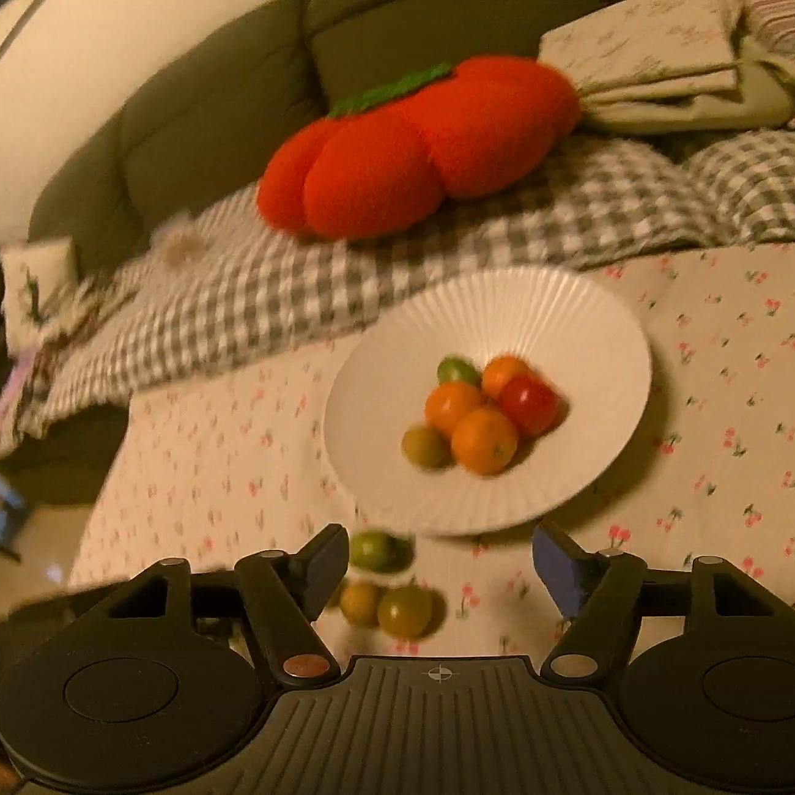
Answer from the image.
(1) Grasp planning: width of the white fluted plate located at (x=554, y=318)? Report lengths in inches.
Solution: ~8.2 inches
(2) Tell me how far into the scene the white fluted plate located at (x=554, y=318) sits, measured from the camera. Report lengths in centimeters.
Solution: ~30.6 centimeters
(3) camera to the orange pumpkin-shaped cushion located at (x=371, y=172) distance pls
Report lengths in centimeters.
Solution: ~33.8 centimeters
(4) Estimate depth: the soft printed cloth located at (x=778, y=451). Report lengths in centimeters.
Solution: ~21.4 centimeters
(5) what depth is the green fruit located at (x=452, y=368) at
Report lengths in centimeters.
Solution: ~30.8 centimeters
